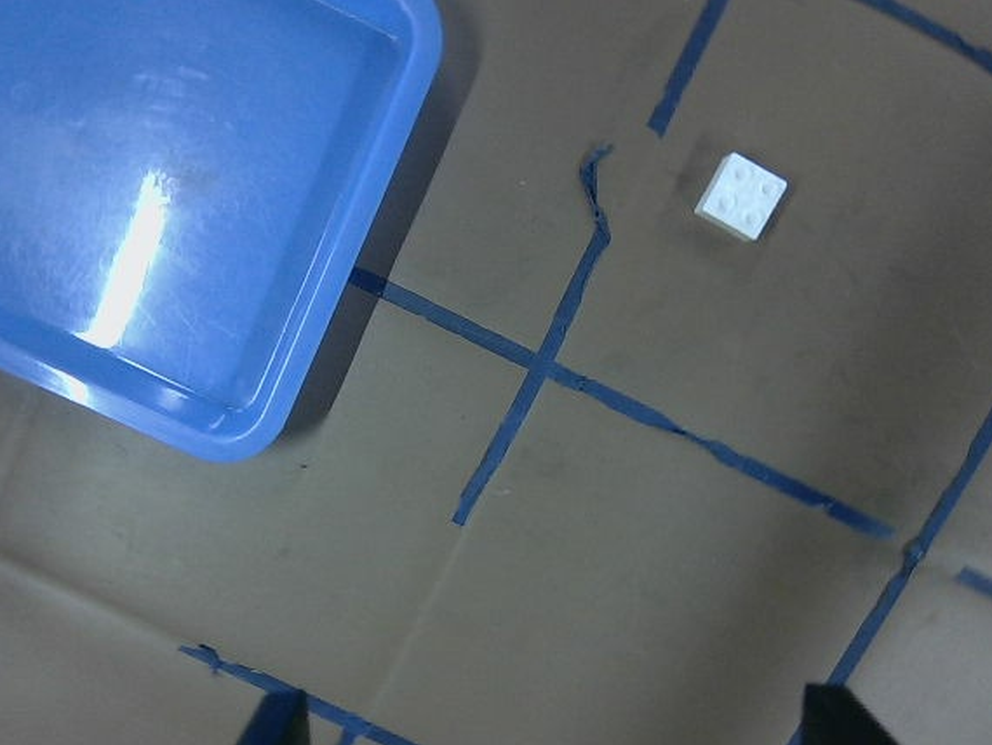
Input: To line up with the shallow blue plastic tray near (160, 169), should the gripper head left or head right?
Output: Left.
Input: To reach the shallow blue plastic tray near (160, 169), does the block near (740, 197) need to go left or right, judging by the image?
Output: Left.
Input: Does forward motion of 50 centimetres put the gripper's fingertips on the far side of the point level with the block near (740, 197)? Yes or no?
Output: Yes.
